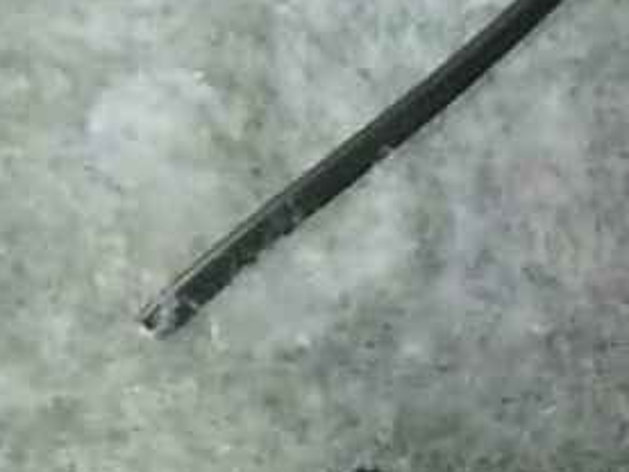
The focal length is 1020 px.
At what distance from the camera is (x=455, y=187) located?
14.0cm

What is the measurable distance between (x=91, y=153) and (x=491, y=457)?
0.215 ft

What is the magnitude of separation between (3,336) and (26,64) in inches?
1.38

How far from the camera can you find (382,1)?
0.14 metres

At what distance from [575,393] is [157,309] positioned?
0.186 feet

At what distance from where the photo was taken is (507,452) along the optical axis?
0.13 m

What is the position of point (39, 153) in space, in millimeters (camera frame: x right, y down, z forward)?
(-35, -10, 140)

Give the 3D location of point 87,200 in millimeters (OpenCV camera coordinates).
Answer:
(-29, -4, 139)

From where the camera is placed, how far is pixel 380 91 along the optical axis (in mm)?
143

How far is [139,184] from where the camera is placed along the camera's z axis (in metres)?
0.14

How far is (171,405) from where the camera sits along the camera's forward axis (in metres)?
0.13

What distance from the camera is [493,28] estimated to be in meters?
0.14

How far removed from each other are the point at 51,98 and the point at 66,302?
0.087 feet

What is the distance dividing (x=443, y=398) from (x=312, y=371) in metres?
0.02

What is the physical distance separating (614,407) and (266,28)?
0.07 m

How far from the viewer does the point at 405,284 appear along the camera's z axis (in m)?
0.14

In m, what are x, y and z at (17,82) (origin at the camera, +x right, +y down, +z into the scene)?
(-0.037, -0.019, 0.141)

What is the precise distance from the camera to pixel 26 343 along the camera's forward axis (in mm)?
136
